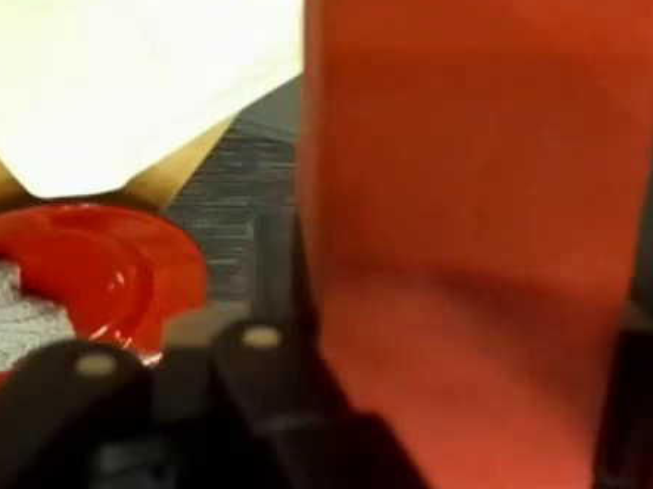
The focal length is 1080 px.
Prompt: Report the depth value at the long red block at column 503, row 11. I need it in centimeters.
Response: 11.6

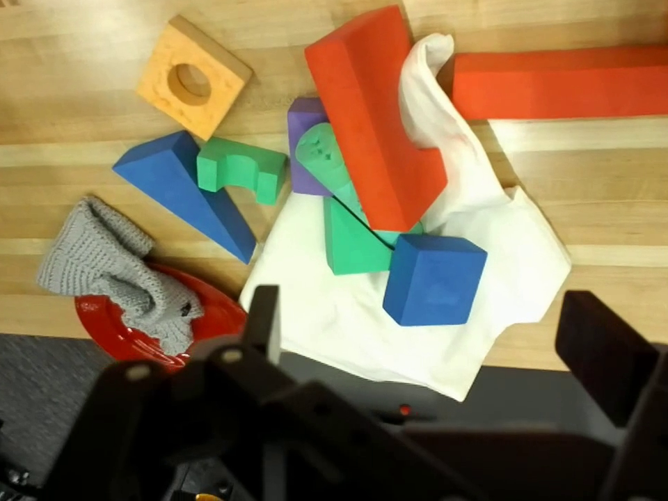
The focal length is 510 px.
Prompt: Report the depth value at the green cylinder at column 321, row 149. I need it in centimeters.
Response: 38.6

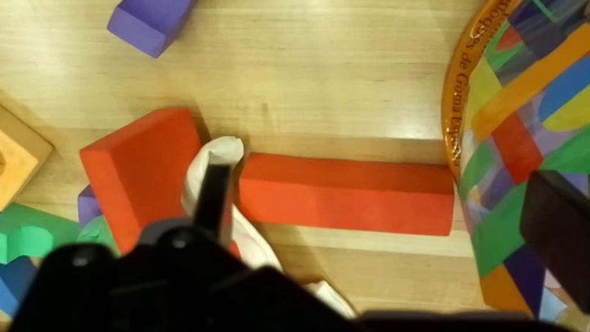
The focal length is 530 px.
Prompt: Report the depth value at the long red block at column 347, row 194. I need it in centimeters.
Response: 37.5

